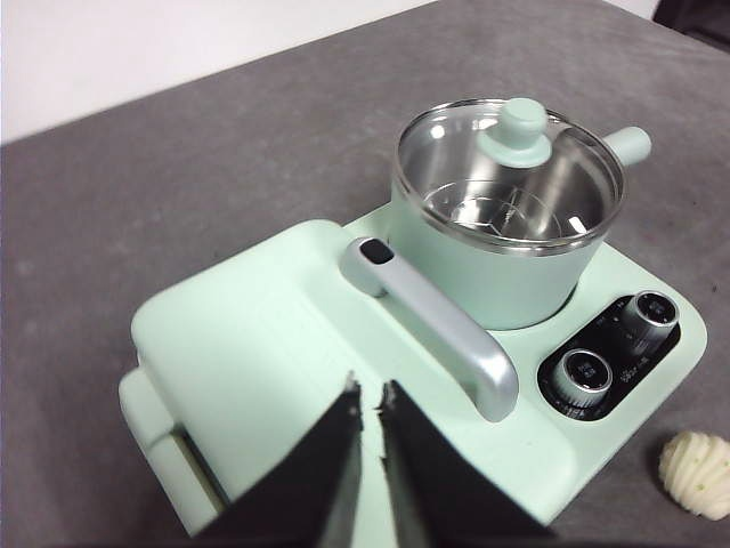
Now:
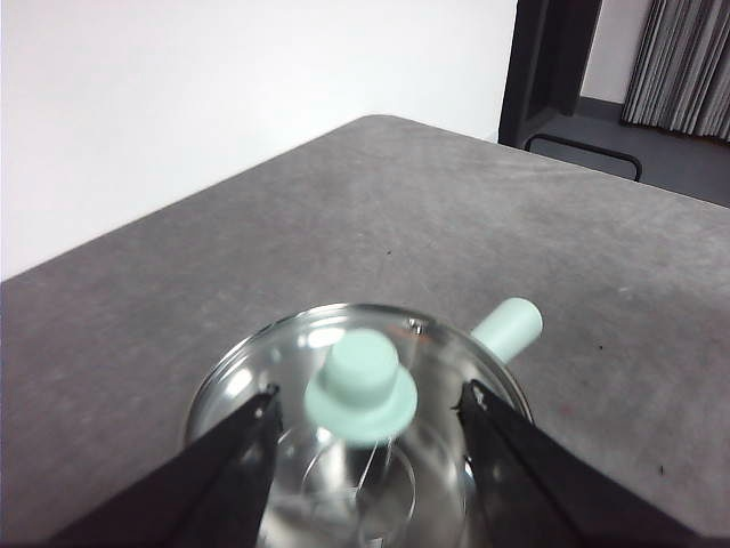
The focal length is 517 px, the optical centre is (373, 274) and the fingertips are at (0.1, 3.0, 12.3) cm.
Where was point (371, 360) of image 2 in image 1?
[529, 112]
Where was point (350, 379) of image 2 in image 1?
[513, 121]
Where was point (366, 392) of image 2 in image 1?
[522, 131]
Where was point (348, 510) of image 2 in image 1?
[481, 230]
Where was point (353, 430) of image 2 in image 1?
[506, 159]
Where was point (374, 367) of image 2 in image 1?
[530, 117]
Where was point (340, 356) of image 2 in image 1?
[509, 107]
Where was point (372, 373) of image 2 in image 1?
[528, 120]
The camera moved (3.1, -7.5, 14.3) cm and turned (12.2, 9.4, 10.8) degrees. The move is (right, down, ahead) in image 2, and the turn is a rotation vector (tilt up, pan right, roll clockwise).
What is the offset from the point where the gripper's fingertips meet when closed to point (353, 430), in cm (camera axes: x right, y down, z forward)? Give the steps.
Match in image 1: (506, 159)
Lens distortion: small
Without the rotation = (506, 159) rotated by (-12.2, -9.4, -10.8) degrees = (404, 258)
Parallax in y = 258 - 430 = -172 px
Pixels from centre = 258 - 274 = -16 px
Depth = (focal length * move down - pixels from centre * move ahead) / parallax = (517 * (-7.5) - (-16) * 14.3) / (-172) = (-3877.5 - (-228.8)) / (-172) = -3648.7 / (-172) = 21.2 cm
Right of the camera = (x - centre x) * depth / focal length = (353 - 373) * 21.2 / 517 = -0.8 cm
Down from the camera = (y - centre y) * depth / focal length = (430 - 274) * 21.2 / 517 = 6.4 cm
From the fingertips = (right, down, depth) - fingertips = (-0.8, 6.4, 21.2) - (0.1, 3.0, 12.3) = (-0.9, 3.4, 8.9) cm
Is that point where the fingertips would close? no
